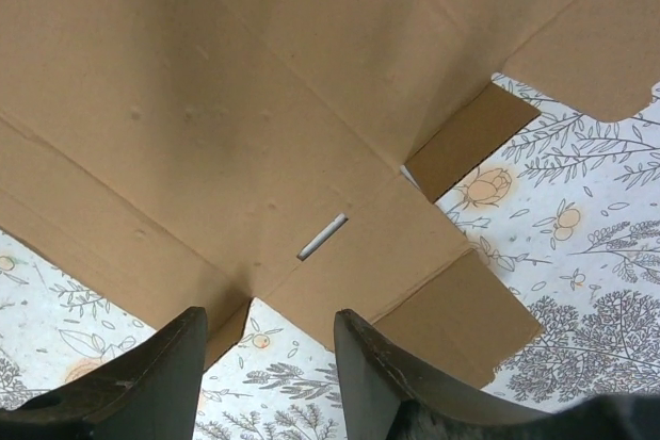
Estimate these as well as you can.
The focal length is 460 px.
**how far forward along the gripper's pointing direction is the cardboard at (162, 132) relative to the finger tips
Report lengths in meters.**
Approx. 0.080 meters.

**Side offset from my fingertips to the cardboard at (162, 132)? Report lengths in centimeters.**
4.4 centimeters to the left to line up with the cardboard at (162, 132).

